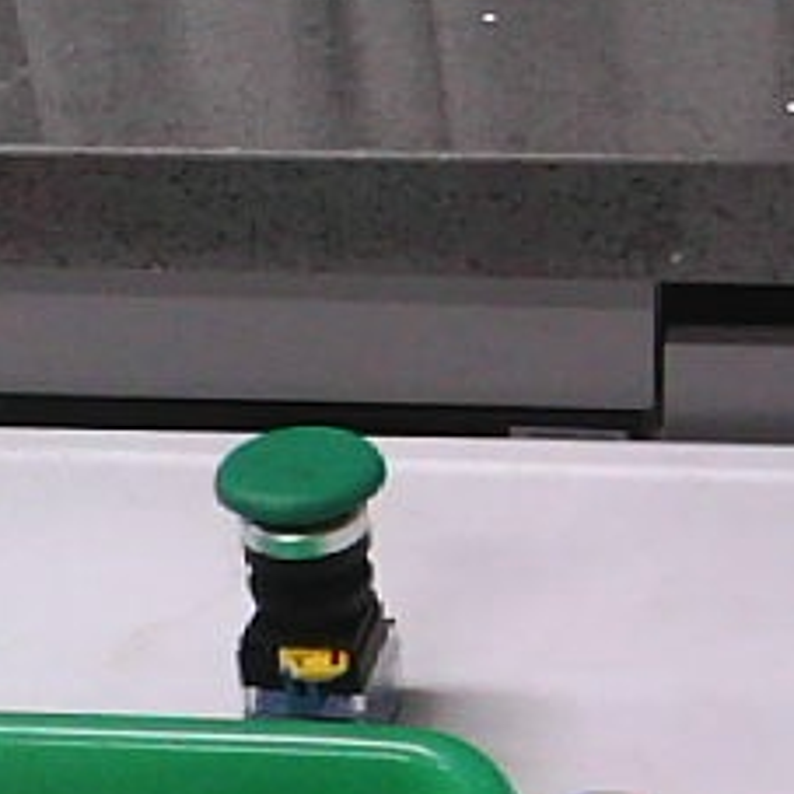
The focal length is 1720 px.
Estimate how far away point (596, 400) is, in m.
0.56
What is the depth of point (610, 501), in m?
0.52
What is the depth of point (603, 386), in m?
0.56
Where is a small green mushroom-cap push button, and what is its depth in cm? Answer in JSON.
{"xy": [295, 477], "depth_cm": 38.2}
